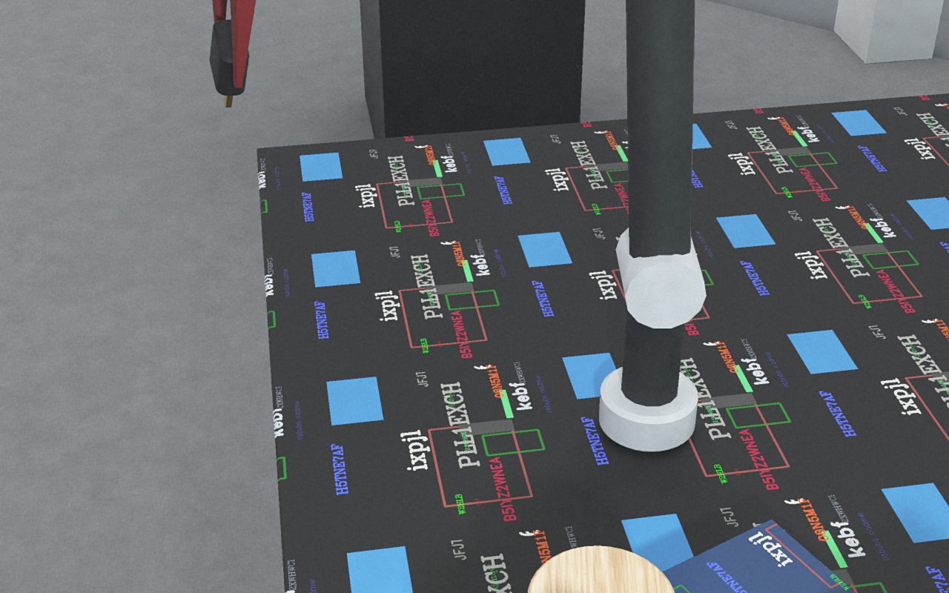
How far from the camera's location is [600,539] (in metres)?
0.95

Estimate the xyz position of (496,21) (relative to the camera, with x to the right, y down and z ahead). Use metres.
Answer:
(0.048, -0.606, 2.948)

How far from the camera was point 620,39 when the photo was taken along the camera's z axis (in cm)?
394.3

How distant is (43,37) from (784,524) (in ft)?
11.45

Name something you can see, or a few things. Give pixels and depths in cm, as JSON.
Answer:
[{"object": "charger", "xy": [224, 61], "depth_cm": 85.2}]

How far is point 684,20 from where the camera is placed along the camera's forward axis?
0.85 m

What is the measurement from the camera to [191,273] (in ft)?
9.57

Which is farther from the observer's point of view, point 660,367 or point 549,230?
point 549,230

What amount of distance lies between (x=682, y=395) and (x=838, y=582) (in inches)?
9.27

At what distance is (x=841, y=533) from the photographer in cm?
95.7

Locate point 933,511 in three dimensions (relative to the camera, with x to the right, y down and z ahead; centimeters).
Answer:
(33.4, 15.6, 97.5)

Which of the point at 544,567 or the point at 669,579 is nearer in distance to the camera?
the point at 544,567

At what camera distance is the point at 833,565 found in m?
0.93

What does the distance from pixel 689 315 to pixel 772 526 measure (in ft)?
0.55

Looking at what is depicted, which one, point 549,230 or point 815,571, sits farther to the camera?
point 549,230

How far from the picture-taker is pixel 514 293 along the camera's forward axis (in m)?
1.21

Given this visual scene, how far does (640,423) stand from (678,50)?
297mm

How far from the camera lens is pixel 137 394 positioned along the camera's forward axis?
256.7 centimetres
